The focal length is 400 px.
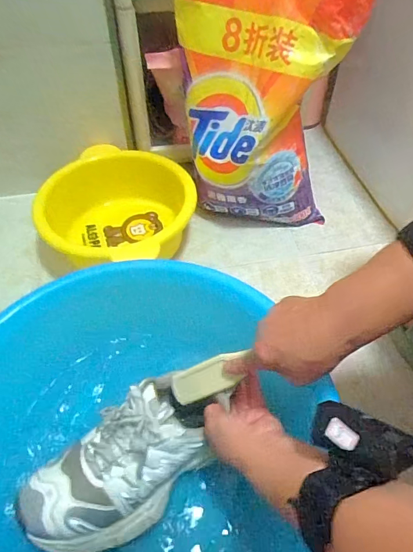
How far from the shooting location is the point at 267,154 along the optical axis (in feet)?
2.096

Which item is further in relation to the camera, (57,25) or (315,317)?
(57,25)

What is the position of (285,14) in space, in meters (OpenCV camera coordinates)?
(0.104, -0.342, 0.525)

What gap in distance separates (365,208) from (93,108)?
1.882 feet

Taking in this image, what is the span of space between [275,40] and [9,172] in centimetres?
58.9

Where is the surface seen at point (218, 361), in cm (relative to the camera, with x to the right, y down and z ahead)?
(1.3, 9.6, 45.4)

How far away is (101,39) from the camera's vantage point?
0.650m

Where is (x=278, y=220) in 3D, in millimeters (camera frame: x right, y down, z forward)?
(140, -107, 776)

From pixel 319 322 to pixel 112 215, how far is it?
1.933 feet

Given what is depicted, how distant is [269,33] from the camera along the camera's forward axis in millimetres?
545

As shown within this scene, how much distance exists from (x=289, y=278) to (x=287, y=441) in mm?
394

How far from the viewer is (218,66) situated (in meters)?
0.599

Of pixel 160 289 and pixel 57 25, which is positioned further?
pixel 57 25

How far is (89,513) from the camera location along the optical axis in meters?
0.399

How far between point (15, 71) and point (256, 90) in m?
0.404

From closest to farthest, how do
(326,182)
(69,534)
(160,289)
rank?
1. (69,534)
2. (160,289)
3. (326,182)

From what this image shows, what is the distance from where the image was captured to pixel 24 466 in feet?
1.539

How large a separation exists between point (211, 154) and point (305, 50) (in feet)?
0.689

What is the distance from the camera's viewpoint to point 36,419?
0.500 meters

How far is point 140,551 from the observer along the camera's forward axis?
0.415 meters

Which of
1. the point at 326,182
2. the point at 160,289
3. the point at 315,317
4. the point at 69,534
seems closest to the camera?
the point at 315,317

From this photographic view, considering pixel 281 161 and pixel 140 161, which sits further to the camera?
pixel 140 161

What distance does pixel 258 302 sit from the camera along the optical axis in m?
0.508
